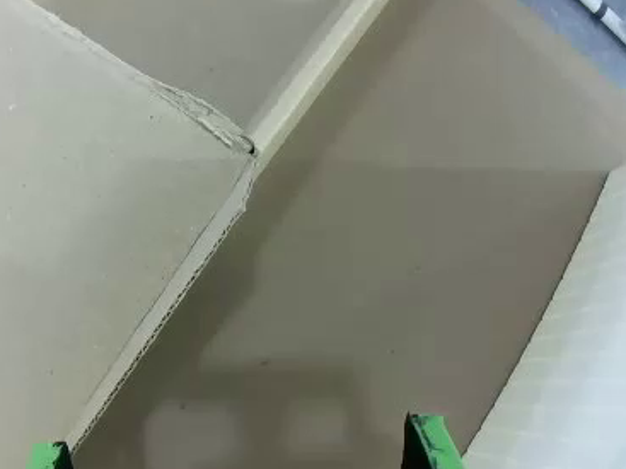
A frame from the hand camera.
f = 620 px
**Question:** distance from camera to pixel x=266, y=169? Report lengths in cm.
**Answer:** approx. 26.4 cm

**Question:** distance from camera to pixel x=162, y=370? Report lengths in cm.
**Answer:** approx. 24.6 cm

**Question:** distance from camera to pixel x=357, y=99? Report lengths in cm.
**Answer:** approx. 27.3 cm

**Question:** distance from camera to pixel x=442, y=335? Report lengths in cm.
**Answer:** approx. 26.0 cm

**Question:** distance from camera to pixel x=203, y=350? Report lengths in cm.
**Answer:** approx. 24.9 cm

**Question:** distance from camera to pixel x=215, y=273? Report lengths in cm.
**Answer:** approx. 25.5 cm

